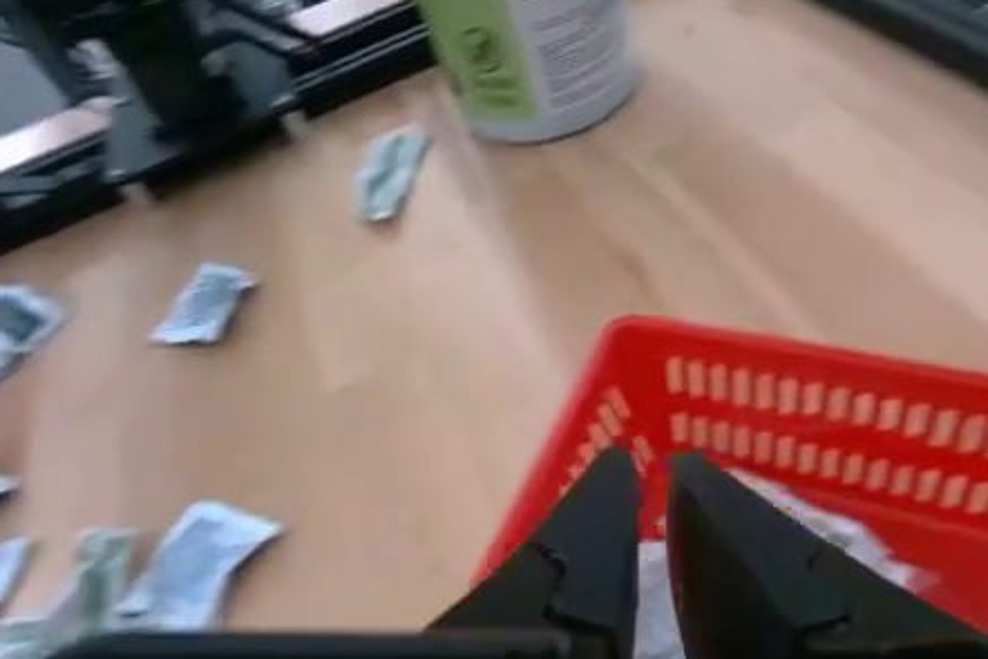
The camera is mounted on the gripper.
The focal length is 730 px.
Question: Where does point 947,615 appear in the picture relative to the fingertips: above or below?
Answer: Below

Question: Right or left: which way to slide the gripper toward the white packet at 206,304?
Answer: Left

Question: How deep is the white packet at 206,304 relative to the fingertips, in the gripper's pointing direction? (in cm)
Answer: 27.1 cm

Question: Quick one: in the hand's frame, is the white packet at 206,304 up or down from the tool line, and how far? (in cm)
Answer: Down by 4.3 cm

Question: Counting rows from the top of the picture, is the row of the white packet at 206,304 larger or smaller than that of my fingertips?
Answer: Smaller

